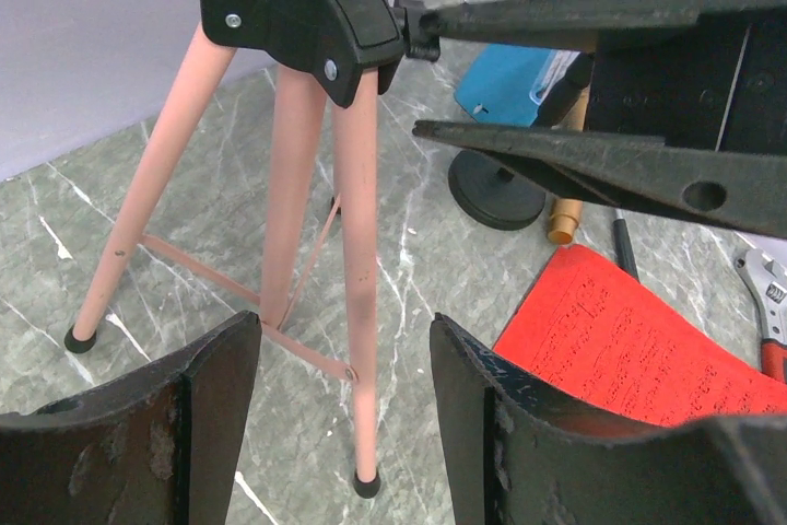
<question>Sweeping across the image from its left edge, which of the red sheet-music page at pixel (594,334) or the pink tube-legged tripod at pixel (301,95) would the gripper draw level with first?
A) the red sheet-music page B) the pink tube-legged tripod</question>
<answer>B</answer>
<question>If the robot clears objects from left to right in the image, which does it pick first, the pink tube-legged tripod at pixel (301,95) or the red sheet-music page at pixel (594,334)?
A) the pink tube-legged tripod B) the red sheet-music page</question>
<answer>A</answer>
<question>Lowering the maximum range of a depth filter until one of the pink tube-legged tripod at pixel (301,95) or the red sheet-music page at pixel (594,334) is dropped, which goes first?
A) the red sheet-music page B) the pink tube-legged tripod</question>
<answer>A</answer>
